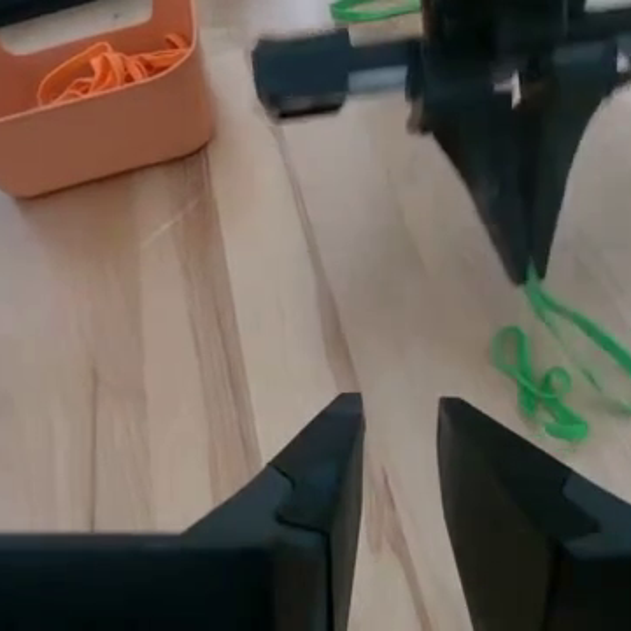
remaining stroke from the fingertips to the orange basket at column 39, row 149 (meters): 0.221
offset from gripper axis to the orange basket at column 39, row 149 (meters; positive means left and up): (0.179, 0.034)
